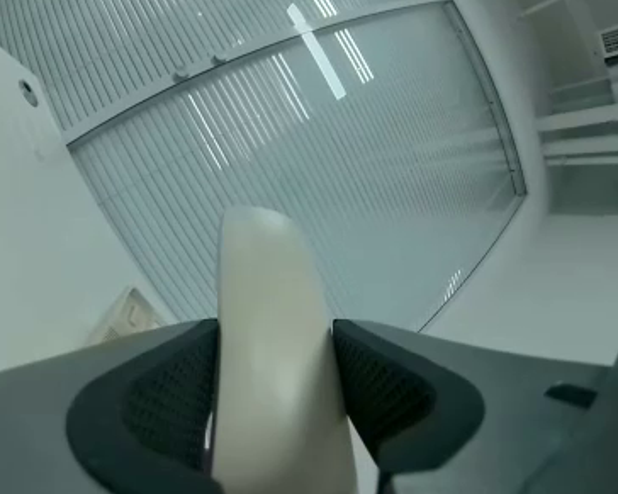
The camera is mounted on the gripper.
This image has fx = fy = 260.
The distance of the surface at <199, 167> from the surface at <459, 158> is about 100 cm.
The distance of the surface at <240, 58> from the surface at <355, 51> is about 40 cm.
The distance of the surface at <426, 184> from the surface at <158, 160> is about 88 cm.
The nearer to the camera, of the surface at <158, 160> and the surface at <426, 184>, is the surface at <158, 160>.
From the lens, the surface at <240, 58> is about 54 cm away.
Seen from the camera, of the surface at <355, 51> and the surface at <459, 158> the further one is the surface at <459, 158>.
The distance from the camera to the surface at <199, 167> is 57 cm.
